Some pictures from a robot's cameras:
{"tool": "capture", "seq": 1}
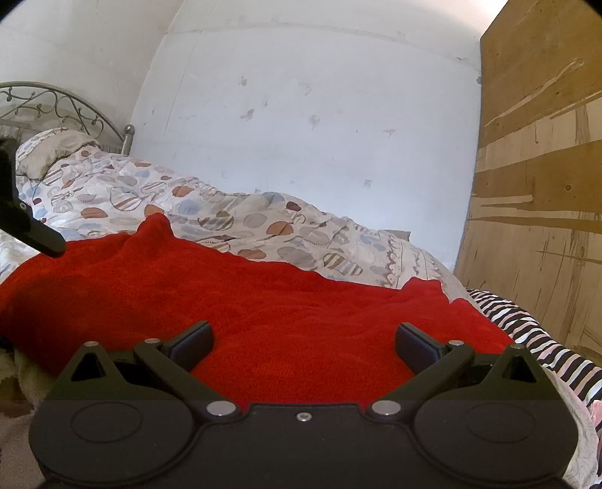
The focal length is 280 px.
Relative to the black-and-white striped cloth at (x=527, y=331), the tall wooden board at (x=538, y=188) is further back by 0.33 m.
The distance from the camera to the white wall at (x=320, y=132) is 1.49 m.
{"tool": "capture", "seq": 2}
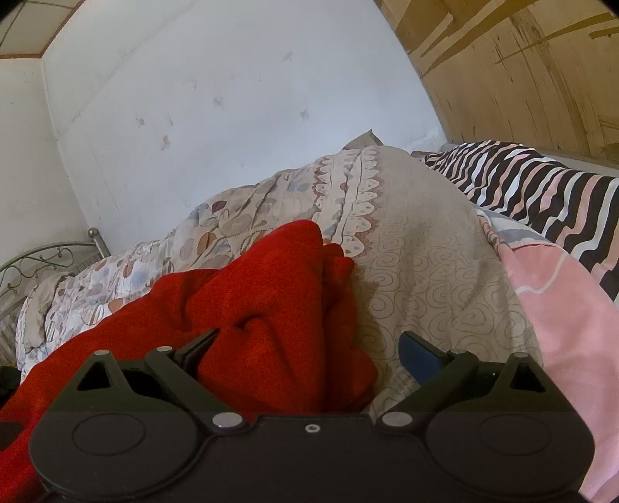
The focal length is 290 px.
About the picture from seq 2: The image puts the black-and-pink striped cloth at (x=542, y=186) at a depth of 0.24 m.
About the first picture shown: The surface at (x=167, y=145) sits 1.63 m from the camera.
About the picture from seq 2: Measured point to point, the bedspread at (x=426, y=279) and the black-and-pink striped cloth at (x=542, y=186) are 0.22 m apart.
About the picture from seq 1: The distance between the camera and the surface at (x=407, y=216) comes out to 1.48 m.
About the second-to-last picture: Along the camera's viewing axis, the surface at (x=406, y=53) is 1.33 m out.
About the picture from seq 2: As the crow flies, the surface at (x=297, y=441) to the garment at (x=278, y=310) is 0.07 m.
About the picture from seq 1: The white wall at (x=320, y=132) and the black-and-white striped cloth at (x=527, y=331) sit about 1.42 m from each other.
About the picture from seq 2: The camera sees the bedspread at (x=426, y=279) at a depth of 0.19 m.
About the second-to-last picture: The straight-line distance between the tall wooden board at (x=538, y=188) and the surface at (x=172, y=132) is 2.04 m.
